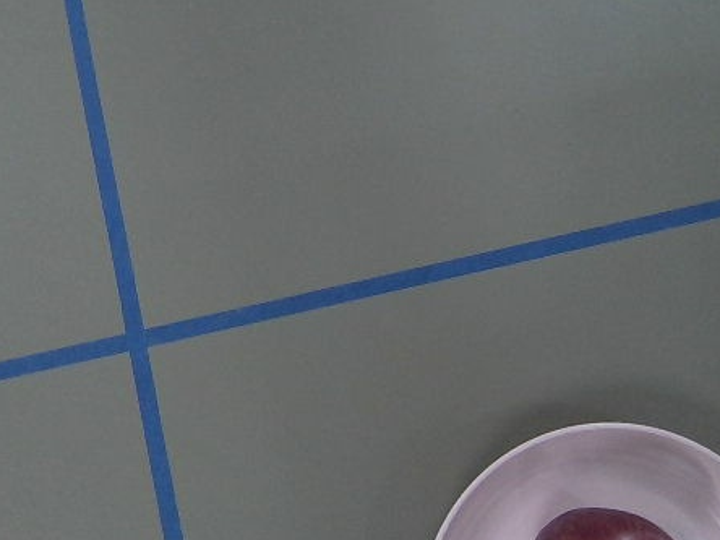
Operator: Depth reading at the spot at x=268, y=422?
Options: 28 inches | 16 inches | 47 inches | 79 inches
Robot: 16 inches
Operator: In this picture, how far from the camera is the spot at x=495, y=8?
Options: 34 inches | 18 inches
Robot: 18 inches
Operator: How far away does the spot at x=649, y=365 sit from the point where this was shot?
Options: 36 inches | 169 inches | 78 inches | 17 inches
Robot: 17 inches
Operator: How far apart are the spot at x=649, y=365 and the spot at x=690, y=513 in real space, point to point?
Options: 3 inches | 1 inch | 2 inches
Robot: 3 inches
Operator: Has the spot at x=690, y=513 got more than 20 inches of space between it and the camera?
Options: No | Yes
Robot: No
